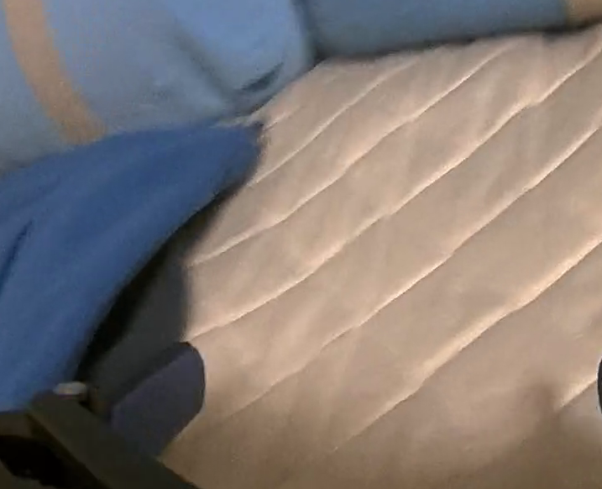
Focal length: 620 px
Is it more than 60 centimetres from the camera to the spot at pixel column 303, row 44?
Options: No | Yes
No
